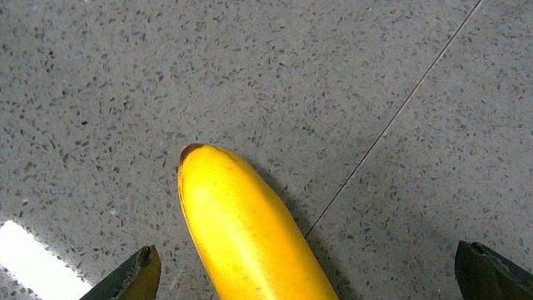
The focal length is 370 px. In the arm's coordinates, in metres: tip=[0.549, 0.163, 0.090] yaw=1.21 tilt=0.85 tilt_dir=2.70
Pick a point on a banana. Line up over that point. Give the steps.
Banana: at (262, 276)
Going straight down, the gripper lands at: (284, 259)
Gap right in the image ≈ -0.008 m
Gap up in the image ≈ -0.005 m
Image right, in the arm's axes = (cos(yaw), sin(yaw)) = (cos(1.21), sin(1.21)) = (0.353, 0.936)
Image up, in the arm's axes = (-sin(yaw), cos(yaw)) = (-0.936, 0.353)
Move = gap right × image right + gap up × image up = -0.008 × (0.353, 0.936) + (-0.005) × (-0.936, 0.353) = (0.002, -0.009) m
New position = tip + move = (0.549, 0.163) + (0.002, -0.009) = (0.551, 0.154) m
Length of the move = √(0.002² + (-0.009)²) = 0.009 m
Lined up before moving (within 0.02 m)? 0.009 < 0.02, so yes
